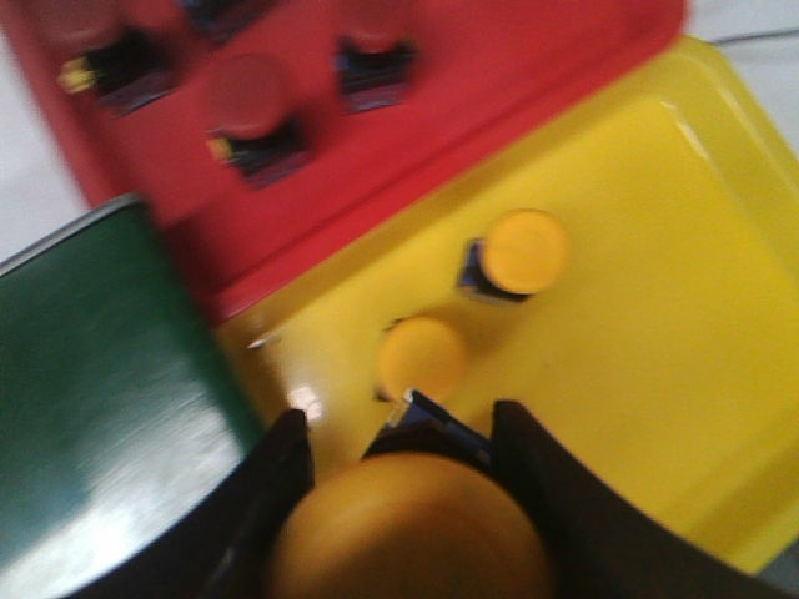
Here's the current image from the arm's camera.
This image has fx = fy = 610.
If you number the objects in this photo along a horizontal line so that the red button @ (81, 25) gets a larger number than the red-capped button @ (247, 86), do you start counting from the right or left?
right
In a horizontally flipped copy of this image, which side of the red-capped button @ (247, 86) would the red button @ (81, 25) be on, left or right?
right
